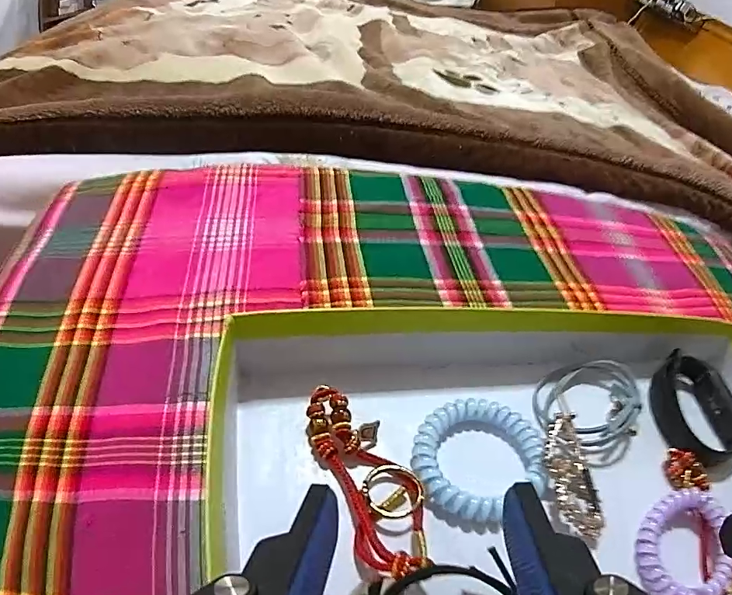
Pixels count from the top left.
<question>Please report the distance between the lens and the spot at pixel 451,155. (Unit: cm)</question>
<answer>about 44.9 centimetres</answer>
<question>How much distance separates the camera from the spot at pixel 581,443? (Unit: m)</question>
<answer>about 0.183 metres</answer>
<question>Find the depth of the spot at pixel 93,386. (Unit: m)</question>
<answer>about 0.178 metres</answer>
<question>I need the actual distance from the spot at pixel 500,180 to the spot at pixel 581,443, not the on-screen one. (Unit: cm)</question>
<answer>about 32.7 centimetres</answer>
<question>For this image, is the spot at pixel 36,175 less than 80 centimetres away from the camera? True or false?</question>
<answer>true</answer>
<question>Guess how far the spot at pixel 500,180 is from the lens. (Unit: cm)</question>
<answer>about 45.3 centimetres</answer>
